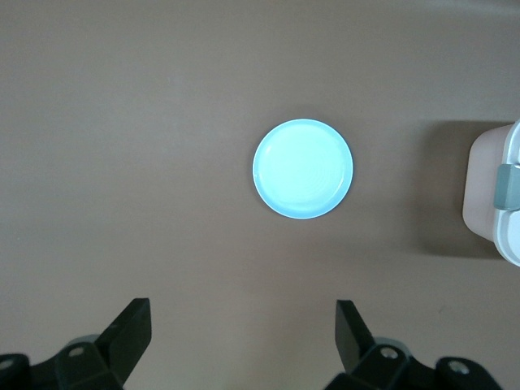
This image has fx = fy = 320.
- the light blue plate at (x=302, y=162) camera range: 59.9 cm.
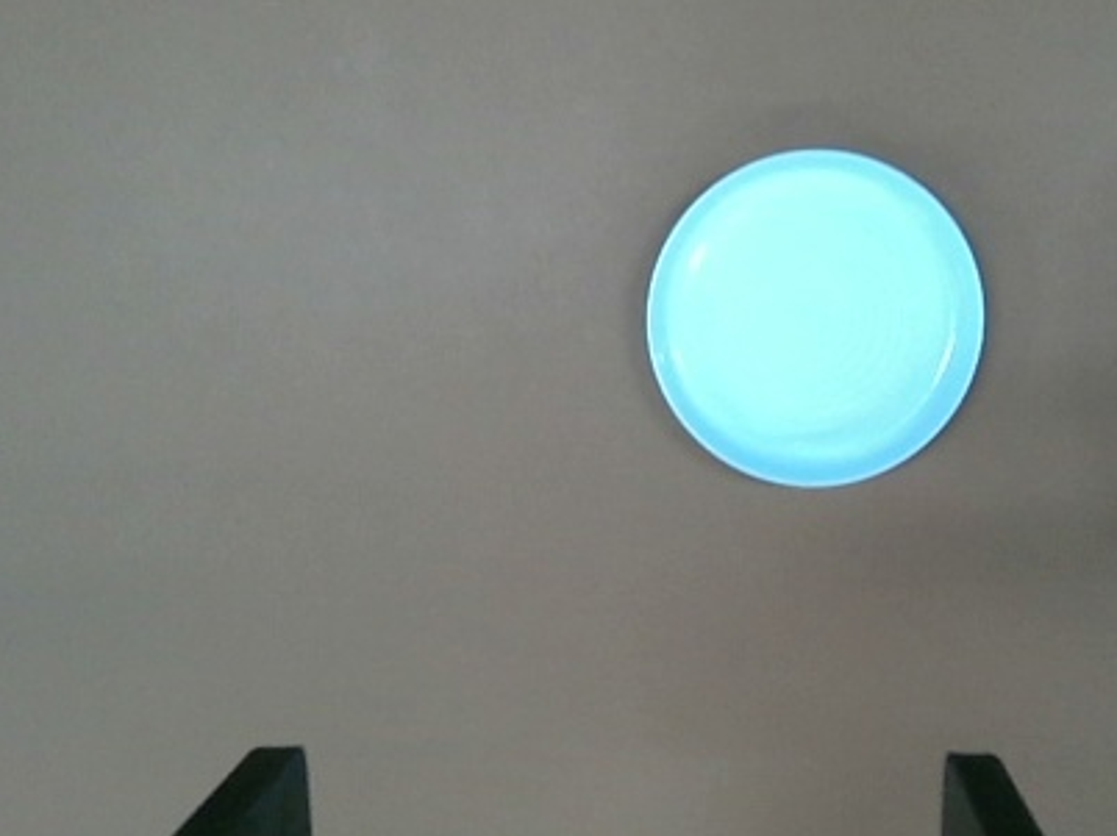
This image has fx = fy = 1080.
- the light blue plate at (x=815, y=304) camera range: 60.9 cm.
